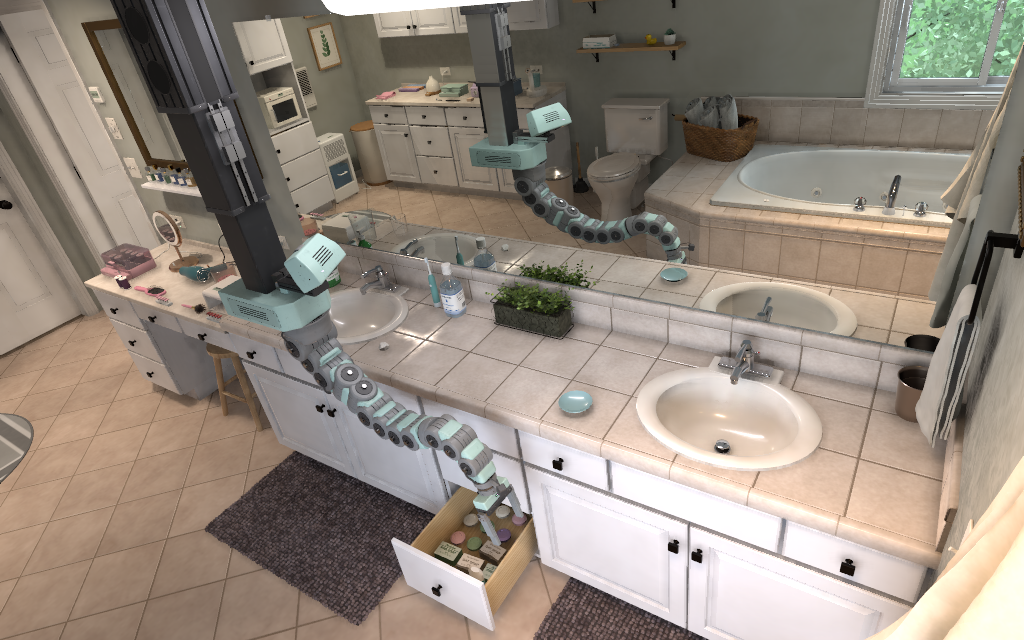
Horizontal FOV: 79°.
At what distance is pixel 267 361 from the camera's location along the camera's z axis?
263.5cm

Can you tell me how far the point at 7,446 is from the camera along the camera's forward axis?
3.489m

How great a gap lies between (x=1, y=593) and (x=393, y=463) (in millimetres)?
1773

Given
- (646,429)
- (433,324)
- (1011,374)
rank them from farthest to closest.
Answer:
(433,324)
(646,429)
(1011,374)

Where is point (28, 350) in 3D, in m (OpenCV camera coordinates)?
(-3.413, 0.215, 4.422)

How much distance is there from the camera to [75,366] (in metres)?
4.141

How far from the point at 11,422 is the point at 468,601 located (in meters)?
3.252

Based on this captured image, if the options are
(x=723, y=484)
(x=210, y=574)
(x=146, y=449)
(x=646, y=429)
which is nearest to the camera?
(x=723, y=484)

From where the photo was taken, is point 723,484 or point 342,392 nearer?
point 723,484

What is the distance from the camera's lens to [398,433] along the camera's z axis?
1.868 m

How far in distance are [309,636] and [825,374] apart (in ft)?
6.478

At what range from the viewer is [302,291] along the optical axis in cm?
183.2

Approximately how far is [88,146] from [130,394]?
1776 millimetres

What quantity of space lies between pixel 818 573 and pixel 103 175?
15.824ft

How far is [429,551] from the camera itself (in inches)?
90.94

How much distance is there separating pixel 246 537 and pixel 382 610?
2.545ft

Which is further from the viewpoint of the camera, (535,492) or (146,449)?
(146,449)

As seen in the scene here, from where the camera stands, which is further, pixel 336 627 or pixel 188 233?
pixel 188 233

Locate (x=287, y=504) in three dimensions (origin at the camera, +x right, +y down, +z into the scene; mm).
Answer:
(-1012, 832, 2825)

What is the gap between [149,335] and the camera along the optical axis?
3.296m

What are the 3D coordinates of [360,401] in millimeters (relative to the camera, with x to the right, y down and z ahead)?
(-470, 253, 1943)

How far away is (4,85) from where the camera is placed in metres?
3.833

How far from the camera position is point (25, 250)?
4.392 meters
